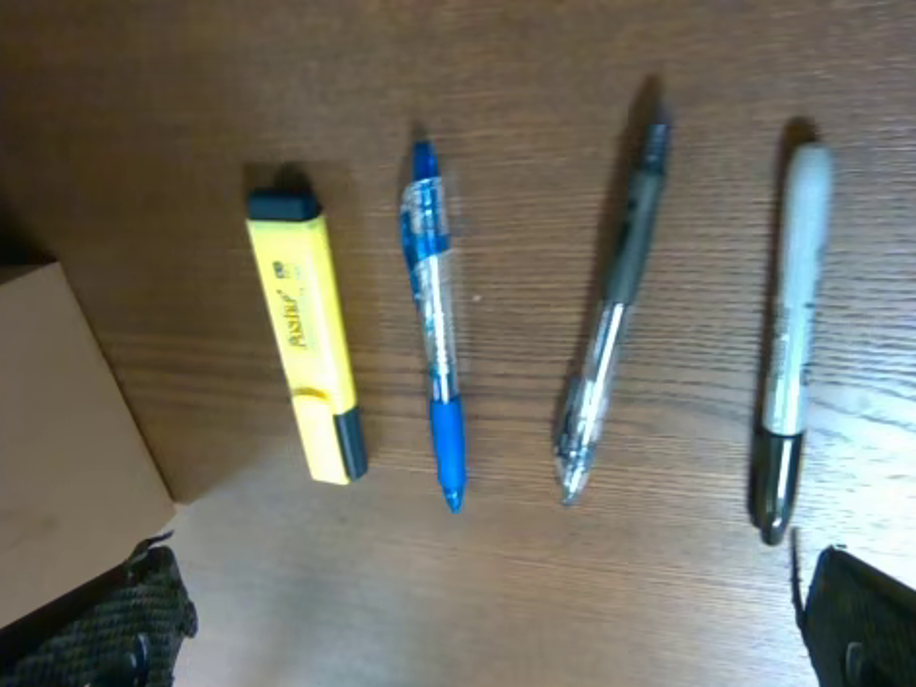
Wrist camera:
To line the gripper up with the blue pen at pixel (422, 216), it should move 2.4 centimetres to the left and 2.7 centimetres up.
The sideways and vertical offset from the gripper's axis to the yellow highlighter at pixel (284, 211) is 7.0 centimetres to the left and 2.7 centimetres up.
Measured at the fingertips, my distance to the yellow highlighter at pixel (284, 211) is 15.1 centimetres.
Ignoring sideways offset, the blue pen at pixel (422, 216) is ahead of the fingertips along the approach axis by 12.4 centimetres.
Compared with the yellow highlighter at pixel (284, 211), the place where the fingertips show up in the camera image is lower.
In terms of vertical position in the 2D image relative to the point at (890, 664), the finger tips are further up.
